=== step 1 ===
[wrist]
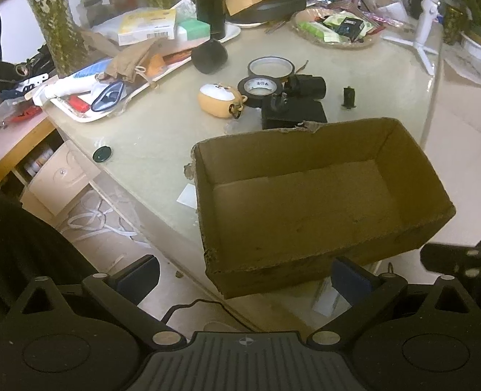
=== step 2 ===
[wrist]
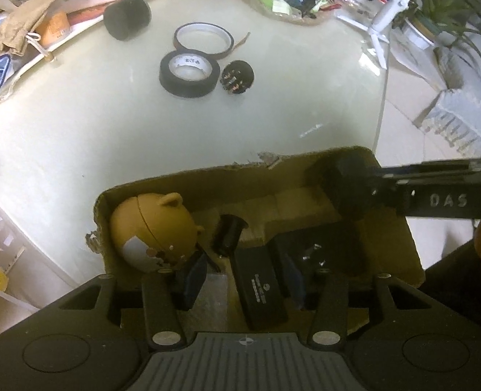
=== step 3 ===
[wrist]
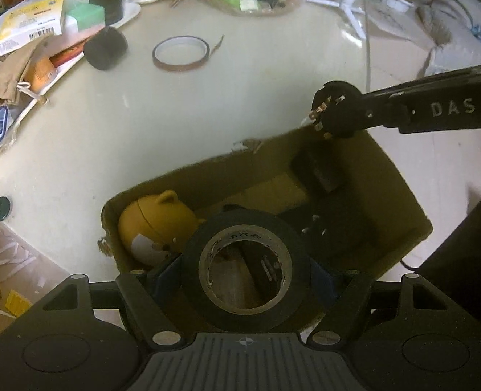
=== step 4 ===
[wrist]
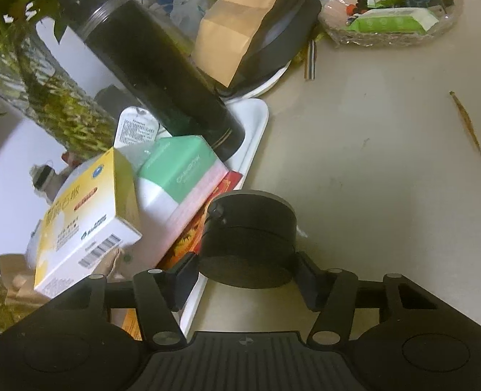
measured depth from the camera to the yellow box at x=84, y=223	174 millimetres
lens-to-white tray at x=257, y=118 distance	280 millimetres
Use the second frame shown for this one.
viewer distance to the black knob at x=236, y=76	297 millimetres
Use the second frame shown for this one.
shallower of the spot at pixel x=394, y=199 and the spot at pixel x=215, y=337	the spot at pixel x=215, y=337
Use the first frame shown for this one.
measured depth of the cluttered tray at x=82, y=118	386 millimetres
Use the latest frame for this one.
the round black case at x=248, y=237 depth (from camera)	131 millimetres
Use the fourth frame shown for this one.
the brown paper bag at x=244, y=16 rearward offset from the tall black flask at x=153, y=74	40 millimetres
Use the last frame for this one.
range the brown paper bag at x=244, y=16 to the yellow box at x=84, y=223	268 millimetres
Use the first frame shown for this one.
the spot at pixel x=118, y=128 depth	395 millimetres
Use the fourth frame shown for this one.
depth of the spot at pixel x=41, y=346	46 millimetres
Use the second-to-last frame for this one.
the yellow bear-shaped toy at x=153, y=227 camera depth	168 millimetres
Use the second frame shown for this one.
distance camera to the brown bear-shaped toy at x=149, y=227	149 millimetres
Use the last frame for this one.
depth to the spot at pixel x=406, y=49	223 millimetres
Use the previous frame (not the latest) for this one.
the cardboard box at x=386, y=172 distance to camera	220 millimetres
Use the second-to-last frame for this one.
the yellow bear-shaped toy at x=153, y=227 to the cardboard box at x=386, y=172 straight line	200 millimetres
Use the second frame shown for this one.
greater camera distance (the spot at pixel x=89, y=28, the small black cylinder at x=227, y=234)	the spot at pixel x=89, y=28
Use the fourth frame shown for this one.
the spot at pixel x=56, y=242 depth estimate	181 millimetres
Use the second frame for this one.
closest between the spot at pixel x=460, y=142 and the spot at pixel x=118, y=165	the spot at pixel x=118, y=165
